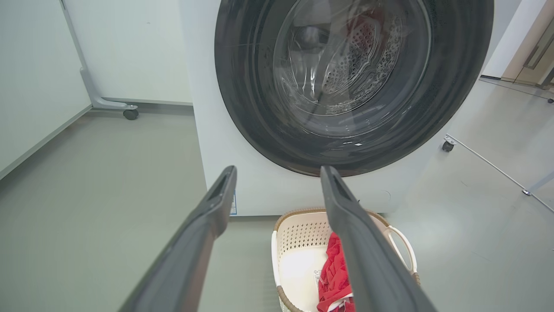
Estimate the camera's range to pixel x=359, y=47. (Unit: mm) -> 403
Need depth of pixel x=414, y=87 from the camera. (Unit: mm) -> 430
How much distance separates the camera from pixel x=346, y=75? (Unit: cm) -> 43.6
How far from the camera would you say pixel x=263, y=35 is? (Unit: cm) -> 33.6
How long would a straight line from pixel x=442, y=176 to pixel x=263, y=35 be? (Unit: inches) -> 42.8
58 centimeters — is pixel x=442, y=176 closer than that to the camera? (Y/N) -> N
